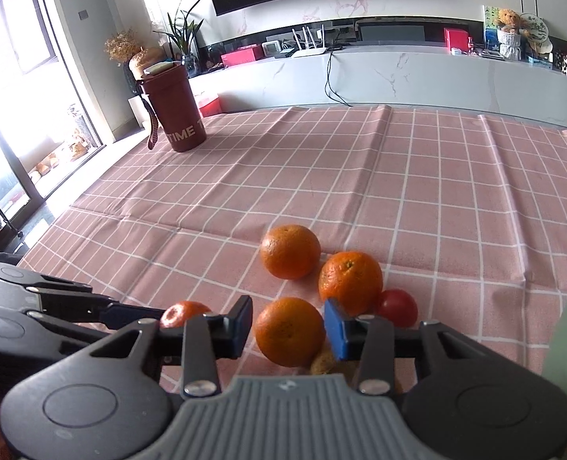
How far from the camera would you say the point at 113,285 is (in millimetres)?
288

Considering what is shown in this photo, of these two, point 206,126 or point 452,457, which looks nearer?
point 452,457

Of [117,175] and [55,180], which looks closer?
[117,175]

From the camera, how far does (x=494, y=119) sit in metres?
0.368

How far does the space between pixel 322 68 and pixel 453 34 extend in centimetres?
80.4

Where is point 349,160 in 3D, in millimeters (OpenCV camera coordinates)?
(82, -86, 358)

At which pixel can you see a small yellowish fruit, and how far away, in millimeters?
[325,361], 161 millimeters

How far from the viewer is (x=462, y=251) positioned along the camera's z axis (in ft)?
0.712

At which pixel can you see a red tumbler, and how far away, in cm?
(174,109), 45.9 cm

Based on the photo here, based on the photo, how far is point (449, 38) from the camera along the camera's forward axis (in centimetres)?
119.6

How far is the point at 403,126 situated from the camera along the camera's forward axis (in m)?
0.399

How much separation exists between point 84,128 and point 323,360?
10.309ft

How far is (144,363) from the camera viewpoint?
67 millimetres

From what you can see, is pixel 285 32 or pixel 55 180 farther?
pixel 55 180

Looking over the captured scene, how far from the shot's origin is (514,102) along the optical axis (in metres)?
1.128

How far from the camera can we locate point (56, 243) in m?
0.400

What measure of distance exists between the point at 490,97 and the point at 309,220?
1.571 meters

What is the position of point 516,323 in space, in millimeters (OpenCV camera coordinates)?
(167, 67, 157)

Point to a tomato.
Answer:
[399,307]

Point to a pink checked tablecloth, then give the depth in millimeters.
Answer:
(431, 172), 305 millimeters

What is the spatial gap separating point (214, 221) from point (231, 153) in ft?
0.550
